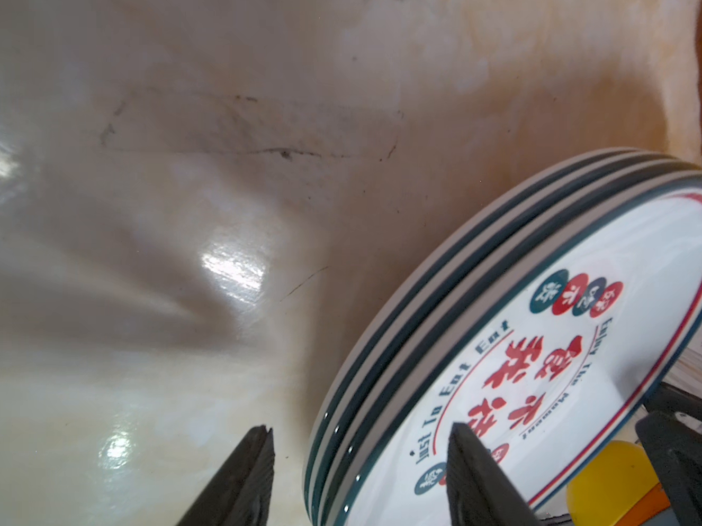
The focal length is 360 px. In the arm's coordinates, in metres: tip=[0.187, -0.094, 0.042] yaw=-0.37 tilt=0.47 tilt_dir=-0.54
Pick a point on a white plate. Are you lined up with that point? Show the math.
White plate: pixel (655, 241)
Where the gripper would land: (351, 451)
Error right in the image ≈ 0.122 m
Error up in the image ≈ 0.028 m
Image right, in the arm's axes = (cos(yaw), sin(yaw)) = (cos(-0.37), sin(-0.37)) = (0.932, -0.362)
Image up, in the arm's axes = (-sin(yaw), cos(yaw)) = (0.362, 0.932)
Move = error right × image right + error up × image up = 0.122 × (0.932, -0.362) + 0.028 × (0.362, 0.932) = (0.124, -0.018) m
Target = tip + move = (0.187, -0.094) + (0.124, -0.018) = (0.311, -0.112) m
Length of the move = √(0.124² + (-0.018)²) = 0.125 m
Lined up (within 0.02 m)? 0.125 ≥ 0.02, so no
